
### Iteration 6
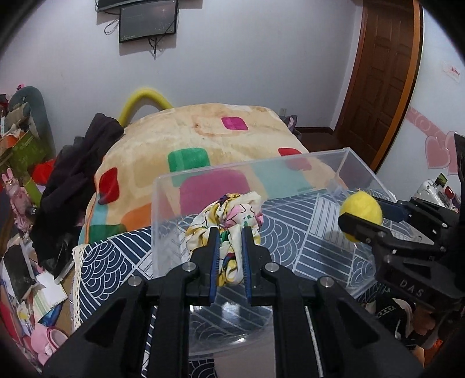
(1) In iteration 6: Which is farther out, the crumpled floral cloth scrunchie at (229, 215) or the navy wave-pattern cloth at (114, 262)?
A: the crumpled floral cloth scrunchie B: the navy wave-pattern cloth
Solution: B
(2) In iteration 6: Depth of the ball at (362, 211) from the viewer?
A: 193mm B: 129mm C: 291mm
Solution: B

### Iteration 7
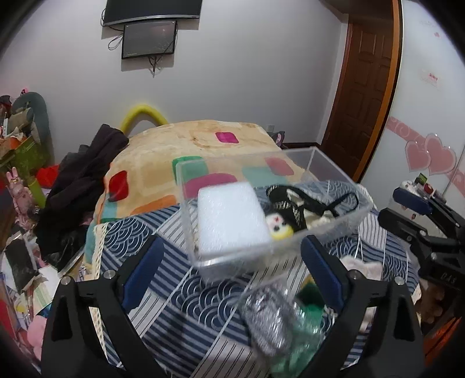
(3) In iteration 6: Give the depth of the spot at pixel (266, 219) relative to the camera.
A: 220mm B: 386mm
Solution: A
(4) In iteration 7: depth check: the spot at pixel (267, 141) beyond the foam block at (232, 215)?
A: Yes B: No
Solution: A
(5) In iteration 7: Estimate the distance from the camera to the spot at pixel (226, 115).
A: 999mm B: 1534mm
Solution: B
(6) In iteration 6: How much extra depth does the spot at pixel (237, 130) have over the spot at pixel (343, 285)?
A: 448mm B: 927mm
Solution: A
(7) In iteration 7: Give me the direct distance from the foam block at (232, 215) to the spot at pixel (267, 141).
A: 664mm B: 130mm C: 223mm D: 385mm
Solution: A
